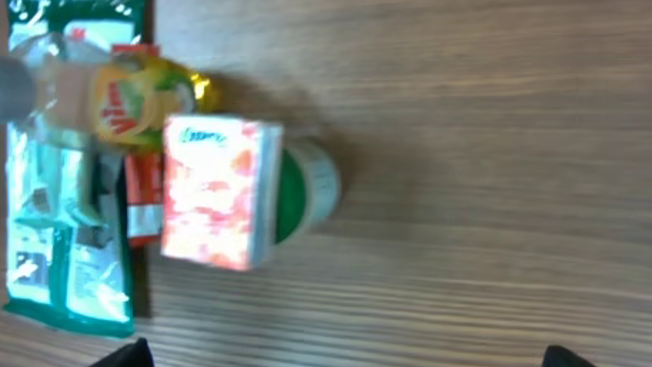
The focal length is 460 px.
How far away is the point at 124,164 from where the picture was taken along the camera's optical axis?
36.8cm

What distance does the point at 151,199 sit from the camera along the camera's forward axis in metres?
0.361

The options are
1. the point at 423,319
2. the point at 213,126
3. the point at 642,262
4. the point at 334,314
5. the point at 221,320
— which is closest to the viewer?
the point at 213,126

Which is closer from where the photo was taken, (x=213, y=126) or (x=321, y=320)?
(x=213, y=126)

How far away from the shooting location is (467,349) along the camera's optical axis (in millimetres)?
301

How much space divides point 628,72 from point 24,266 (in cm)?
48.2

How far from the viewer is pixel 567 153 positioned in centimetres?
27.2

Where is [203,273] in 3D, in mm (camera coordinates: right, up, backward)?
(-96, -71, -367)

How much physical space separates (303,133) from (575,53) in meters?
0.179

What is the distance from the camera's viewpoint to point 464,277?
0.978ft

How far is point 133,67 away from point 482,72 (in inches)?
8.30

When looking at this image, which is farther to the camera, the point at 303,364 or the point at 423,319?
the point at 303,364

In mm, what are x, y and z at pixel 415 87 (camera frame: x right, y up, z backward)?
(59, 62, -300)

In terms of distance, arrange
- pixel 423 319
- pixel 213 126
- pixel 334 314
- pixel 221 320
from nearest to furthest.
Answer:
pixel 213 126 < pixel 423 319 < pixel 334 314 < pixel 221 320

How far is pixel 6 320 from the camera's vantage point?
452 millimetres

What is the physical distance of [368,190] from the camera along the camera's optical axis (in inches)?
12.42

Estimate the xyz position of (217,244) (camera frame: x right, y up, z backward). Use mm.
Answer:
(-54, -31, -233)

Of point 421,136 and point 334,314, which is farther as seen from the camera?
point 334,314

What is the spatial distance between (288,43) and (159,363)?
0.928 ft

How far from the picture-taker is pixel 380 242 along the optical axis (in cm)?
31.6

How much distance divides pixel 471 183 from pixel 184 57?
0.230 metres

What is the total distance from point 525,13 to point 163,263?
0.320 metres

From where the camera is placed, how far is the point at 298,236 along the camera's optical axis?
1.104 ft
